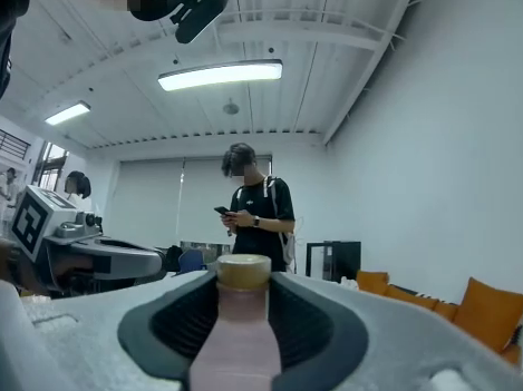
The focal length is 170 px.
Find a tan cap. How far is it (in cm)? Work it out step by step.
Position in the image: (240, 272)
Opposite edges: (216, 271), (270, 271)
Span in pixels = 270 - 216 = 54 px
Physical span: about 3.4 cm
Distance = focal length * physical span / span in pixels = 170 * 3.4 / 54 = 10.7 cm
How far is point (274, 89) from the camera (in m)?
2.09
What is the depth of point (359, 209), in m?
2.04
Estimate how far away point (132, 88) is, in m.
1.97
